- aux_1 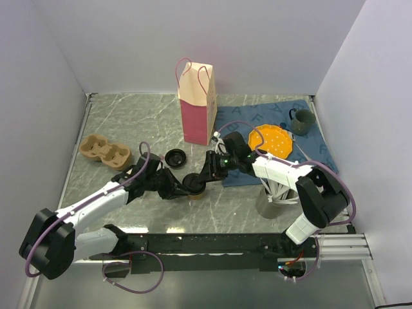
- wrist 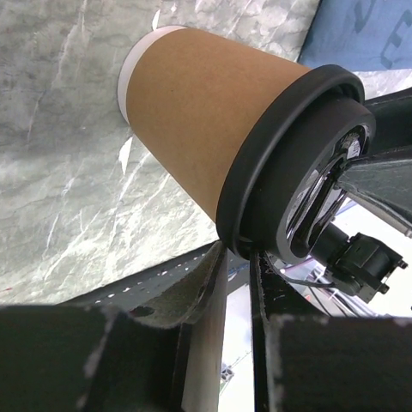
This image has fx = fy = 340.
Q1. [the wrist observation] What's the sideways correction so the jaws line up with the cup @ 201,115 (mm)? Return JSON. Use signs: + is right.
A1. {"right_mm": -13}

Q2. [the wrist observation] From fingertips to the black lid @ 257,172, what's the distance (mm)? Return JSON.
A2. {"estimate_mm": 54}

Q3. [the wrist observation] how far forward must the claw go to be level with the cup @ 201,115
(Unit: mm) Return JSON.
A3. {"estimate_mm": 22}

